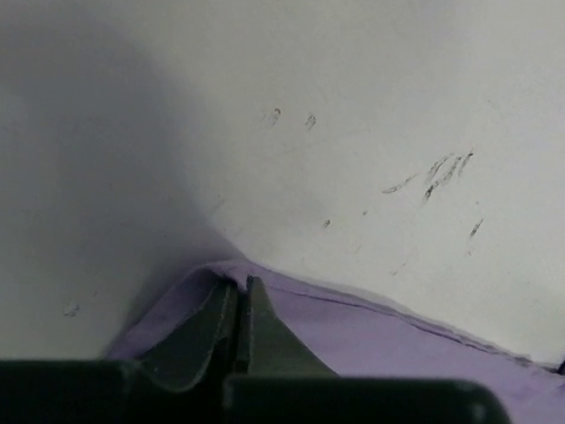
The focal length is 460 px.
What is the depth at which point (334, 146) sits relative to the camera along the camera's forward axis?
0.491 ft

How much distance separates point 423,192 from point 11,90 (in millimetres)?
145

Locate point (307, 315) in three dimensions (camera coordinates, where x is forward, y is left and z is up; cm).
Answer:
(18.6, -1.0, -4.2)

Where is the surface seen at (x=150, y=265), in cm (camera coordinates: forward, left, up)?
(13.7, 4.0, -1.6)

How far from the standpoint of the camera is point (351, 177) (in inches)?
6.32

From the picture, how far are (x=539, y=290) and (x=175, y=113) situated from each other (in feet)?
0.89

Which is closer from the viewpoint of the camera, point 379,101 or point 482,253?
point 379,101

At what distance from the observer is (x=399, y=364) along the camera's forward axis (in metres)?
0.25

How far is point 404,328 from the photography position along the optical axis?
23.1cm

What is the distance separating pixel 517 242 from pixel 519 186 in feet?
0.14

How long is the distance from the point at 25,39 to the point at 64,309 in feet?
0.24

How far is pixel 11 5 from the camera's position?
89 millimetres

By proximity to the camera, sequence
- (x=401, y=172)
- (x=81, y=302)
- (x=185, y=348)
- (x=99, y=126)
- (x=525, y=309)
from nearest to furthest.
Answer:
(x=185, y=348) < (x=99, y=126) < (x=81, y=302) < (x=401, y=172) < (x=525, y=309)

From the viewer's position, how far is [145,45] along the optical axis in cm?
10.6

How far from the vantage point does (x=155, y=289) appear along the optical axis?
142mm

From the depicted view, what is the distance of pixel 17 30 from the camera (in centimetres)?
9.2

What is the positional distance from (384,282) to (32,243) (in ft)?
0.47

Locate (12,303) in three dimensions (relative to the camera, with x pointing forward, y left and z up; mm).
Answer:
(120, 73, -25)

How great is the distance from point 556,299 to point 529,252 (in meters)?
0.09

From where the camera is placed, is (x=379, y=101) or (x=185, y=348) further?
(x=379, y=101)

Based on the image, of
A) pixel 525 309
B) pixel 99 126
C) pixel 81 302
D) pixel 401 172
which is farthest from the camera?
pixel 525 309

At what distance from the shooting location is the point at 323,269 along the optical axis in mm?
178

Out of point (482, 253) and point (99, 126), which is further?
point (482, 253)
